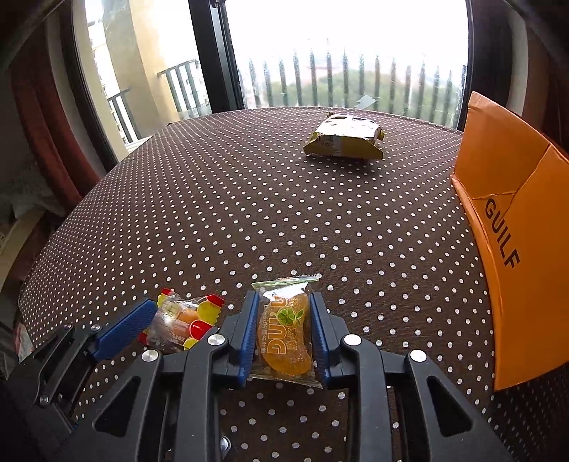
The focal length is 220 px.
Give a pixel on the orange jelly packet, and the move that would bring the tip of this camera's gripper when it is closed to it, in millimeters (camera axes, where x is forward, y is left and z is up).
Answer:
(286, 332), offset (-27, 0, -7)

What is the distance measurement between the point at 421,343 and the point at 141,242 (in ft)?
0.785

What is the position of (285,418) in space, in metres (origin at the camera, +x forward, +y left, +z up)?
(0.086, 0.000, -0.089)

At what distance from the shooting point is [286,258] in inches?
5.95

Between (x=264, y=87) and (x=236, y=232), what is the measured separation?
0.602 meters

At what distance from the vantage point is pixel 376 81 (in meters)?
0.450

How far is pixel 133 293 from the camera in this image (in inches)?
5.63

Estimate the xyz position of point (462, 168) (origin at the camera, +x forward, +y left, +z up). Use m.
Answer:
(0.169, -0.194, 0.082)

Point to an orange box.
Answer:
(509, 199)

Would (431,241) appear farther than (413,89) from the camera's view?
No

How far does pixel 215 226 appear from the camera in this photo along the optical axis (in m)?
0.180

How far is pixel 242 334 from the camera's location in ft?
0.275

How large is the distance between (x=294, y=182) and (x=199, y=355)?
0.178 meters

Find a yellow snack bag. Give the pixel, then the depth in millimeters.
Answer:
(345, 140), 215 millimeters

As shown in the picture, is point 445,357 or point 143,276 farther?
point 143,276

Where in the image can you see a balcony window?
[341,53]

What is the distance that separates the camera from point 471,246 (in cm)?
13.8

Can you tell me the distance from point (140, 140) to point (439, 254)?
1917 mm

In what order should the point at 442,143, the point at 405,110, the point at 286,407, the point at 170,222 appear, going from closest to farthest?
1. the point at 286,407
2. the point at 170,222
3. the point at 442,143
4. the point at 405,110

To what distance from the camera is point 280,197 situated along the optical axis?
7.68 inches

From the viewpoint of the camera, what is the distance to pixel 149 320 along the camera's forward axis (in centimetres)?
11.1
